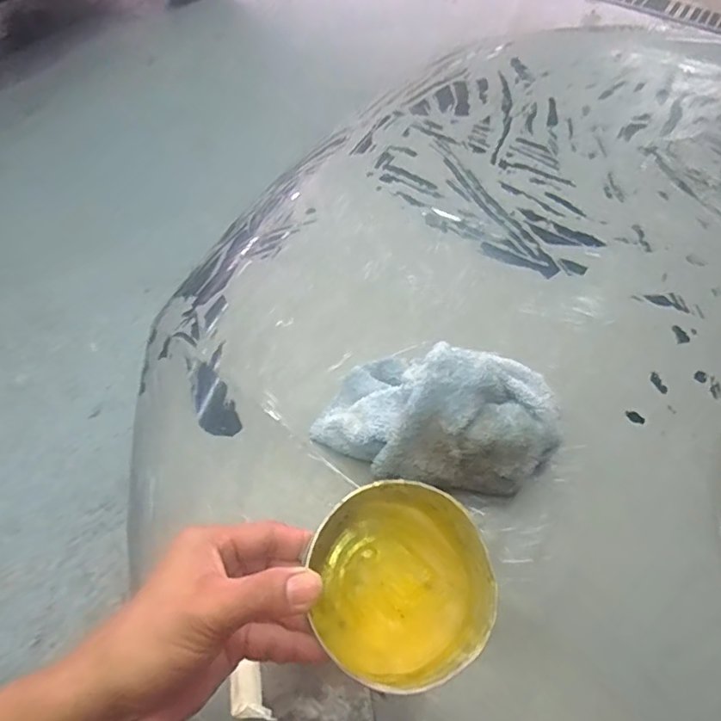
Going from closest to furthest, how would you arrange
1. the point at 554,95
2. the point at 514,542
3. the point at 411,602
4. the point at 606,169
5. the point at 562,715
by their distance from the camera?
the point at 411,602
the point at 562,715
the point at 514,542
the point at 606,169
the point at 554,95

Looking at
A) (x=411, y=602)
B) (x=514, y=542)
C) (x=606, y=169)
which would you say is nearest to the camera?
(x=411, y=602)

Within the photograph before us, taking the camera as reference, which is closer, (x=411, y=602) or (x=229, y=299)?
(x=411, y=602)

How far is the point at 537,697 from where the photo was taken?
0.398 metres

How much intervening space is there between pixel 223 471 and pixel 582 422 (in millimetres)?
329

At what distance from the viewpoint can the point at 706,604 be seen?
0.432 metres

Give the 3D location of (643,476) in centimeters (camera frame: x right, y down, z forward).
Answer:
(24.5, 10.0, 49.0)

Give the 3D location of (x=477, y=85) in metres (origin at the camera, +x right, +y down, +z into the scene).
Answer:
(0.174, -0.411, 0.844)

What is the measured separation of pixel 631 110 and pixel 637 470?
0.564 meters

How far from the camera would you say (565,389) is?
1.750 ft

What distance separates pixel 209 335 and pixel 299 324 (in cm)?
10.4

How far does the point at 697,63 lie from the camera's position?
35.95 inches

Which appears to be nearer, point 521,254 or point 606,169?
point 521,254

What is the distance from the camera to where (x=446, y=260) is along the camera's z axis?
62.1 cm

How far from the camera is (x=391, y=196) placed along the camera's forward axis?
684 mm

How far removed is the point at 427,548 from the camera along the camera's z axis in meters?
0.346

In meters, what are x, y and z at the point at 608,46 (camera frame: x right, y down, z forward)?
(0.412, -0.522, 0.938)

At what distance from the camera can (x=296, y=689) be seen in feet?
1.343

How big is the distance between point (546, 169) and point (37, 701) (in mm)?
719

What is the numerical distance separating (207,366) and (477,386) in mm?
276

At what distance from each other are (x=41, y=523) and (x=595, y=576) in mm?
1372

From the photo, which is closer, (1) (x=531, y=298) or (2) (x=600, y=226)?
(1) (x=531, y=298)

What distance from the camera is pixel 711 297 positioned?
601 mm
